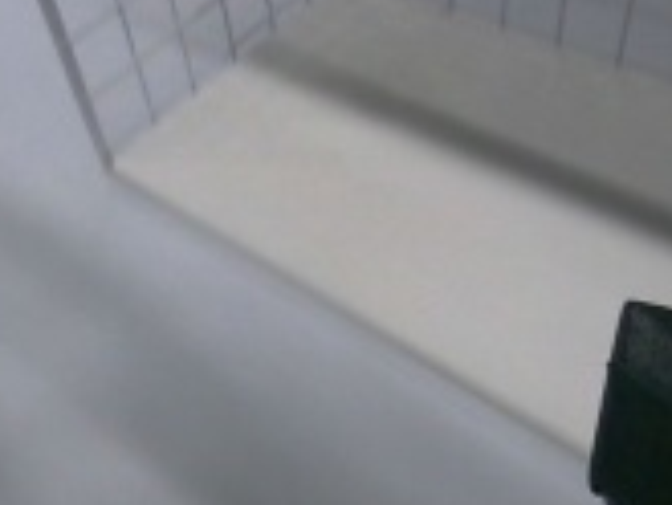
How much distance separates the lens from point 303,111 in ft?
1.221

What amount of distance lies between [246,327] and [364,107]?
0.110 meters

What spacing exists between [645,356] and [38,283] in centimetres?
28.6

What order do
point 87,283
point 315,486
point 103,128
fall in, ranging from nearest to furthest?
point 315,486 → point 87,283 → point 103,128

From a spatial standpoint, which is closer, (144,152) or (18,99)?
(144,152)

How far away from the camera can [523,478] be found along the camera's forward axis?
0.891 ft

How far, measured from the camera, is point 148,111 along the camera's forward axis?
0.376m

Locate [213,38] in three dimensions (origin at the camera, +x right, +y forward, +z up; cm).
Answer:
(-6.0, 42.6, 10.2)

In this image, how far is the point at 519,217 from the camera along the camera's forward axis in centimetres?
32.5

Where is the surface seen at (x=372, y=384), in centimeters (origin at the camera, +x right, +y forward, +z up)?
(1.1, 29.6, -4.4)

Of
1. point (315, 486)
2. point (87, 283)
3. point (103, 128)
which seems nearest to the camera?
point (315, 486)

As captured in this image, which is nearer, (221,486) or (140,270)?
(221,486)

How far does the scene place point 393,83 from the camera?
37.9cm

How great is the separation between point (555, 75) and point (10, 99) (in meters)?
0.246

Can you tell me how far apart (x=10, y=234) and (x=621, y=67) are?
9.96 inches

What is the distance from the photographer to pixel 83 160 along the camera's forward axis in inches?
15.02

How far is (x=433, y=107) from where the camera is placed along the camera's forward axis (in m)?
0.367

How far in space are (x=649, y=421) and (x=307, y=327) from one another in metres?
0.230

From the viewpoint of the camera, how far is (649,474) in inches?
3.47

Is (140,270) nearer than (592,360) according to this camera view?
No

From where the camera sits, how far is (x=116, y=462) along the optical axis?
0.282 meters

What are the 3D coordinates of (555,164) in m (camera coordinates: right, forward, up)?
(0.078, 0.341, 0.031)

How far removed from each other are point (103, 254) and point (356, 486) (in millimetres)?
140
